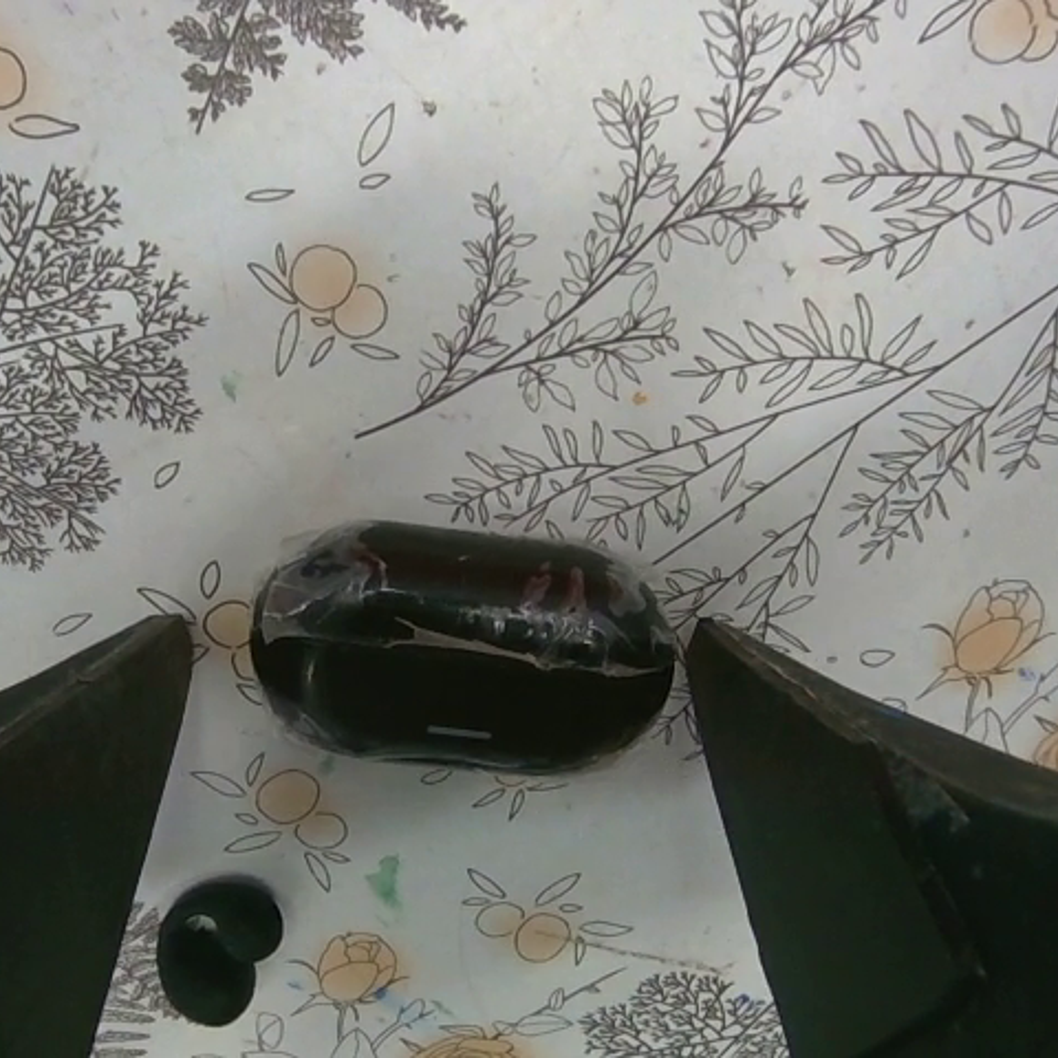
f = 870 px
Could you tell me the width of the black earbud in centimeters? Tell me briefly.
Answer: The real-world width of the black earbud is close to 2.0 cm.
